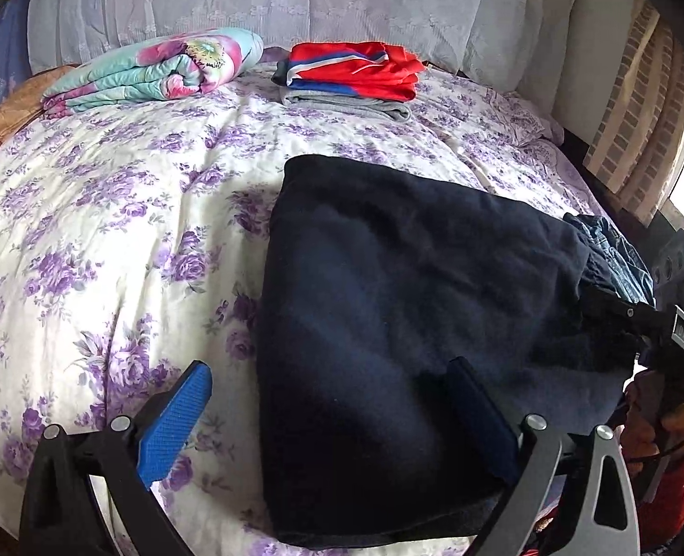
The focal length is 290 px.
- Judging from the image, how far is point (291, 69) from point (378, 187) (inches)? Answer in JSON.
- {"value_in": 15.4}
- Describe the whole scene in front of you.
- You are looking over a bed with a white cover printed with purple flowers, and a large dark navy cloth lies in front of your gripper. Farther back are a folded turquoise and pink bedding item and a stack with red fabric on top of grey. On the right, some blue denim-like fabric, a hand holding a dark device and a brown patterned curtain are visible.
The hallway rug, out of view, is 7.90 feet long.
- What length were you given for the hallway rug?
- 7.90 feet
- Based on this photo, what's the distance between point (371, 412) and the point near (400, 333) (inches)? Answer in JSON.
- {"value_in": 1.6}
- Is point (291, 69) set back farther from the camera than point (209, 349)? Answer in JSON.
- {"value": true}
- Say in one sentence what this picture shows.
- A large piece of dark navy fabric lies on a bed with a purple floral cover, with gripper jaws in the foreground and other folded textiles further back.
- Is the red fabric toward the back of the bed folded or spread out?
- Folded.
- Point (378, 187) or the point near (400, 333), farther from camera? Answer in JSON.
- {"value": "point (378, 187)"}
